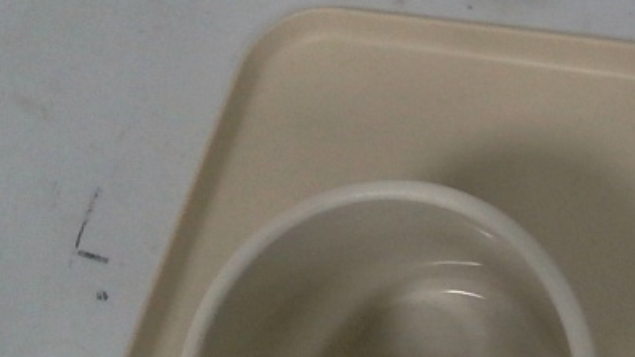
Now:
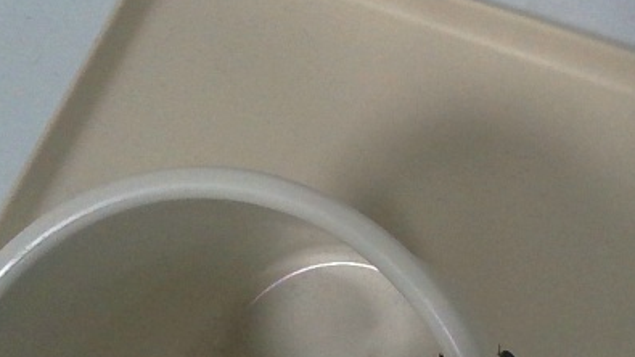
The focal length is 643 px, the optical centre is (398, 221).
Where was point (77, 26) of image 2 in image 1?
[195, 113]
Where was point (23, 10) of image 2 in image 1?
[148, 107]
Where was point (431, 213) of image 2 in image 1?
[529, 219]
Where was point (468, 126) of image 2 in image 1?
[549, 139]
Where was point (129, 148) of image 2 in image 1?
[255, 206]
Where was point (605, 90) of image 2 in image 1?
out of view
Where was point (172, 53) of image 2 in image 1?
[280, 121]
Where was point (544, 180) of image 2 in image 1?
[626, 175]
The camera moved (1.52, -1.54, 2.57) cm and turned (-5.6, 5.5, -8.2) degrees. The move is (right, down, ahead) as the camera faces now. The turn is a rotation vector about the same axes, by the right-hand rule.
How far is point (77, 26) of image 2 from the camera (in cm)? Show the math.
In image 1: (195, 113)
Lens distortion: small
Without the rotation = (195, 113) rotated by (5.6, -5.5, 8.2) degrees = (143, 8)
Parallax in x = 143 - 77 = 66 px
Pixels from centre = 143 - 398 = -255 px
Depth = (focal length * move right - pixels from centre * move ahead) / parallax = (643 * 1.52 - (-255) * 2.57) / 66 = (977.36 - (-655.35)) / 66 = 1632.71 / 66 = 24.7 cm
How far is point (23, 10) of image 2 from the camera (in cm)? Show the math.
In image 1: (148, 107)
Lens distortion: small
Without the rotation = (148, 107) rotated by (5.6, -5.5, 8.2) degrees = (92, -7)
Parallax in x = 92 - 23 = 69 px
Pixels from centre = 92 - 398 = -306 px
Depth = (focal length * move right - pixels from centre * move ahead) / parallax = (643 * 1.52 - (-306) * 2.57) / 69 = (977.36 - (-786.42)) / 69 = 1763.78 / 69 = 25.6 cm
